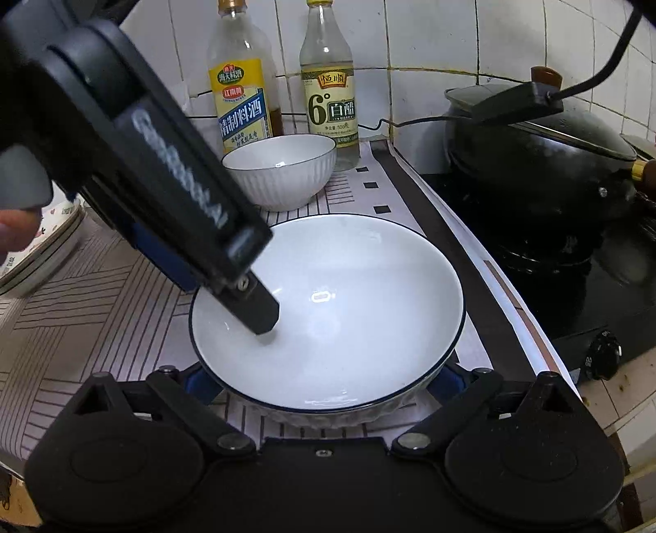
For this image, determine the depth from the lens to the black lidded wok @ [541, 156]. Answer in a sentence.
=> From the viewpoint of this photo, the black lidded wok @ [541, 156] is 232 mm away.
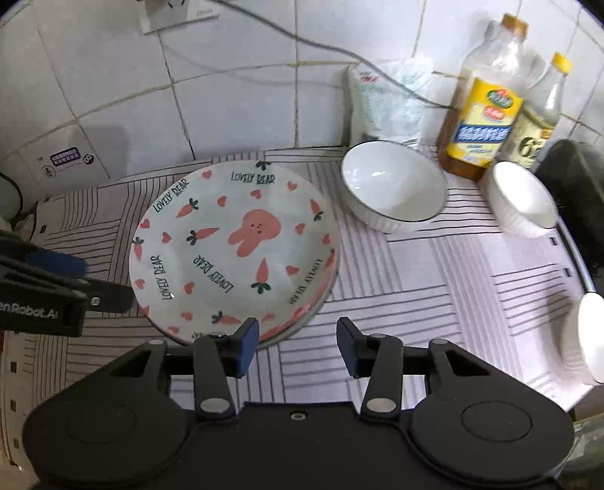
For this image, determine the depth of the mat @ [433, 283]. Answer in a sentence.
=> From the viewpoint of this photo, the mat @ [433, 283] is 263 mm away.
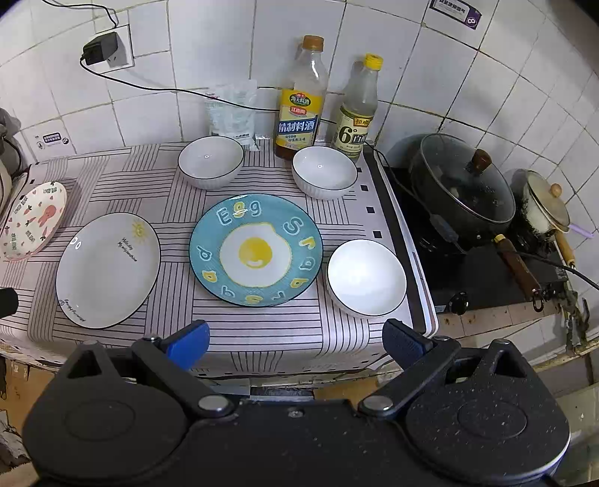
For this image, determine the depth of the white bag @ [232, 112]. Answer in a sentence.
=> From the viewpoint of this photo, the white bag @ [232, 112] is 443 mm away.
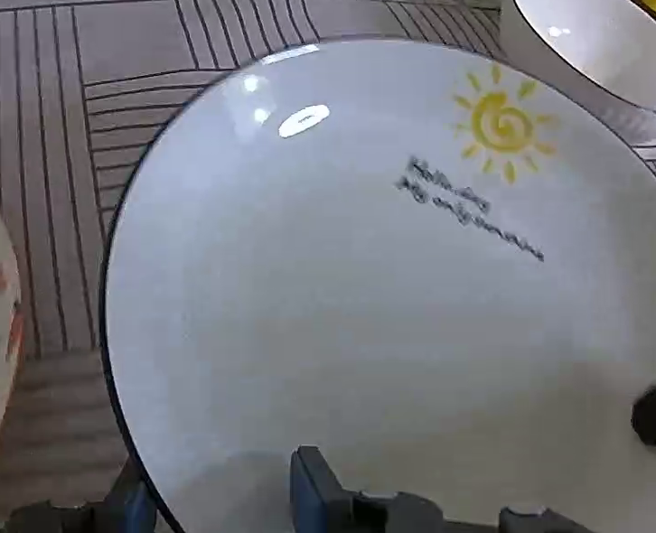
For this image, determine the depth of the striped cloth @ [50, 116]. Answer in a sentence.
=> From the viewpoint of this photo, the striped cloth @ [50, 116] is 284 mm away.
